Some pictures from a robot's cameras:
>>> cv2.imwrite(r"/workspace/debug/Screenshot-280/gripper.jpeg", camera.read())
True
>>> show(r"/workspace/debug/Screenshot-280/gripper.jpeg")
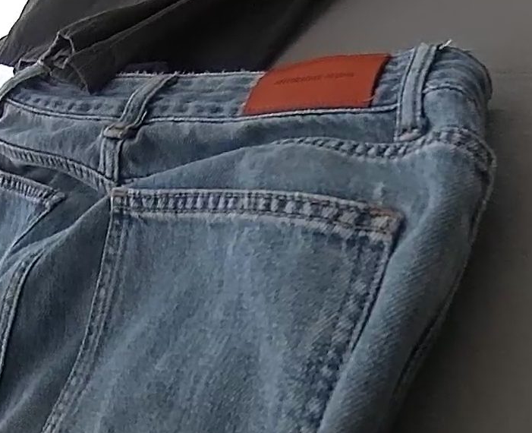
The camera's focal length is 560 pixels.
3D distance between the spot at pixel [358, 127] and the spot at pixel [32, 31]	35.2 centimetres
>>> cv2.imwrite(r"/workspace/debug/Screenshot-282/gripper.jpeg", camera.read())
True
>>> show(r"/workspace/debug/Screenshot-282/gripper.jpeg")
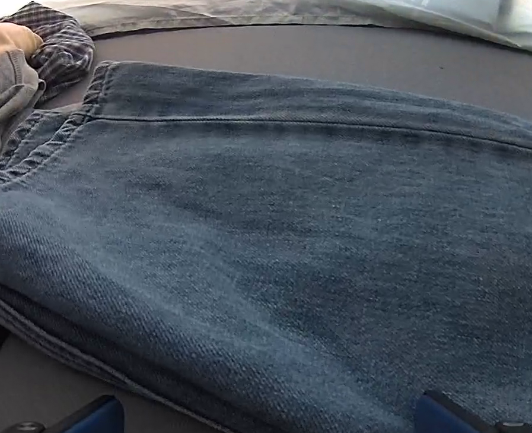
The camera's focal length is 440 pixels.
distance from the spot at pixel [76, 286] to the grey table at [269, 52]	28.3 centimetres
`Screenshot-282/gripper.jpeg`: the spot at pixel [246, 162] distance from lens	22.7 centimetres
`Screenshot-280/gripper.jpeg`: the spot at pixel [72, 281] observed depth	24.0 centimetres
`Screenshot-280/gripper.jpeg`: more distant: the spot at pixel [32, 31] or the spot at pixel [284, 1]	the spot at pixel [32, 31]
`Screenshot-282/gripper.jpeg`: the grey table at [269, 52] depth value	36.4 centimetres
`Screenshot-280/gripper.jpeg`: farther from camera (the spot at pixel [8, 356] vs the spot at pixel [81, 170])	the spot at pixel [81, 170]
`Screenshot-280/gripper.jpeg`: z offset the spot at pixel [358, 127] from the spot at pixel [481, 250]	2.9 centimetres
